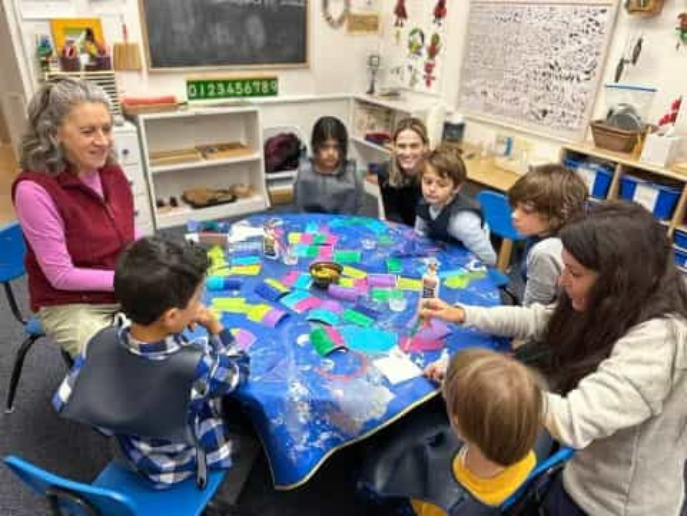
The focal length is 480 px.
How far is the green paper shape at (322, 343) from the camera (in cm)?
144.9
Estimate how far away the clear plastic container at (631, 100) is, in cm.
285.9
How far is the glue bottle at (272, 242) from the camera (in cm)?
199.0
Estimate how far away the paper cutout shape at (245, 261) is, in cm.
194.1
